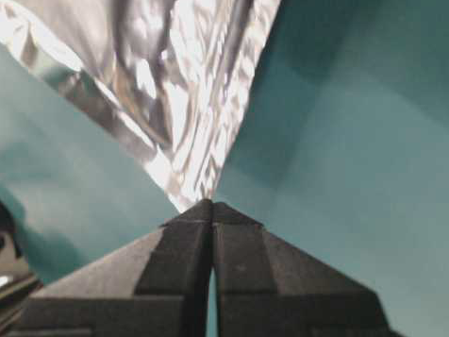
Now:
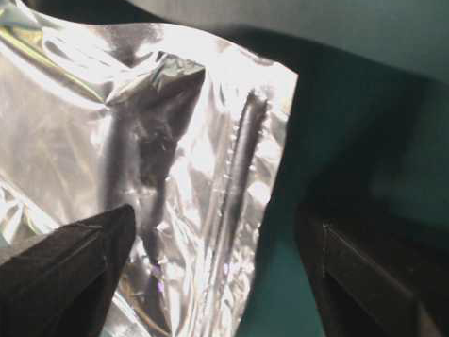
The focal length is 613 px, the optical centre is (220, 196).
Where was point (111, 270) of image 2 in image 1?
on the gripper
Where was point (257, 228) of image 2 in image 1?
[253, 64]
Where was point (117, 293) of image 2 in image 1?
[124, 111]
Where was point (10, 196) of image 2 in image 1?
[12, 12]
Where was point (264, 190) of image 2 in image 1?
[261, 33]
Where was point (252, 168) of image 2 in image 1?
[251, 13]
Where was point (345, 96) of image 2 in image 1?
out of view
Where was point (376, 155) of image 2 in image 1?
[357, 7]
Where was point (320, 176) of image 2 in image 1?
[307, 21]
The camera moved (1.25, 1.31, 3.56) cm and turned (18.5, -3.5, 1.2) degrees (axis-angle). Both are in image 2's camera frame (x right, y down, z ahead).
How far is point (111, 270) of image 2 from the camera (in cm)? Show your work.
In image 1: it moves with the camera, so can't triangulate
Depth by eye ≈ 14.0 cm
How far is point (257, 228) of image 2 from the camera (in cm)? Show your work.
In image 1: (253, 64)
Lens distortion: small
Corrected for the turn = (253, 64) rotated by (-18.5, 3.5, -1.2) degrees = (290, 263)
Parallax in y = 263 - 228 = 35 px
Pixels from centre = 263 - 196 = 67 px
Depth = (focal length * move down - pixels from centre * move ahead) / parallax = (613 * 1.31 - 67 * 3.56) / 35 = (803.03 - 238.52) / 35 = 564.51 / 35 = 16.1 cm
